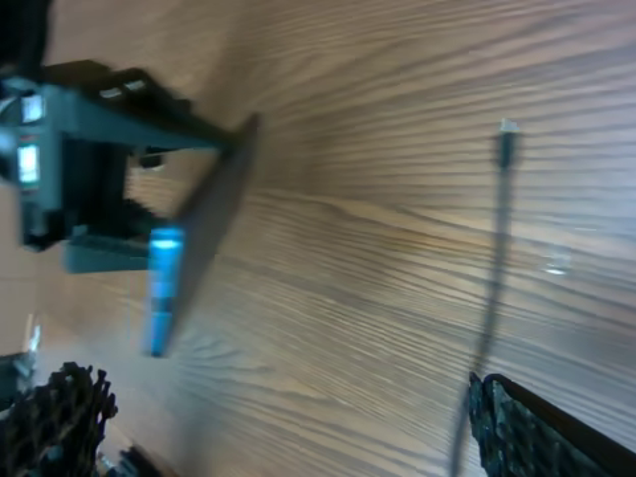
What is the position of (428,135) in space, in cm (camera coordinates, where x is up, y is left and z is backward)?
(7.1, -7.6, -30.0)

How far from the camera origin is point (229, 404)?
436 millimetres

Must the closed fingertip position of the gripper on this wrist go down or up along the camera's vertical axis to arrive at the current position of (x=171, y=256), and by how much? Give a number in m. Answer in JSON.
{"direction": "up", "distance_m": 0.027}

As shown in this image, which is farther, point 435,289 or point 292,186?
point 292,186

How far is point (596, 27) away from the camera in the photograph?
0.239 meters

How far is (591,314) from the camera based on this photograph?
0.791 ft

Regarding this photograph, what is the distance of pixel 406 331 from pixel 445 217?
0.282 ft

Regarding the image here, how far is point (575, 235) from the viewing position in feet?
0.805

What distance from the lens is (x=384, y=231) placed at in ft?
1.058

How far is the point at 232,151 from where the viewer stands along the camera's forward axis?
208mm

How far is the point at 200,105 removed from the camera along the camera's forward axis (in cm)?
46.7

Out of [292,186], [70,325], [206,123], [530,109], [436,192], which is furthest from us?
[70,325]

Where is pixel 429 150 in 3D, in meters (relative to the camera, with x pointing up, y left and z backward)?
(0.061, -0.077, -0.300)

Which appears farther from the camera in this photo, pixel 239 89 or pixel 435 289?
pixel 239 89

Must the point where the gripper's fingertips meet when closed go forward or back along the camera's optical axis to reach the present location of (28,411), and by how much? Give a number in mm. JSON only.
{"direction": "back", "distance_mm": 27}

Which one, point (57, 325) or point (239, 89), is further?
point (57, 325)

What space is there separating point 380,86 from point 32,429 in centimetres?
31.0

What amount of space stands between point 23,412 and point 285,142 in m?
0.339

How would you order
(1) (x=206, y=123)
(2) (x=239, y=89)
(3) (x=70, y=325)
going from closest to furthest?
(1) (x=206, y=123)
(2) (x=239, y=89)
(3) (x=70, y=325)

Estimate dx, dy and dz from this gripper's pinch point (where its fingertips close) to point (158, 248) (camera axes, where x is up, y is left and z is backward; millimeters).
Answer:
(30, 57, -69)

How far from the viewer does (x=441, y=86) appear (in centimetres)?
29.4

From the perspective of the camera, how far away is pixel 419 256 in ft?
1.000

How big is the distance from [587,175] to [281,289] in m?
0.248

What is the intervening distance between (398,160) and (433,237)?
0.062 m

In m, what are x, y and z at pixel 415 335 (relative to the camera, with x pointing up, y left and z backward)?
(-0.069, -0.068, -0.307)

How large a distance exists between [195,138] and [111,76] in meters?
0.052

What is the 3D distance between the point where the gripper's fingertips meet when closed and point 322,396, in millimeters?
283
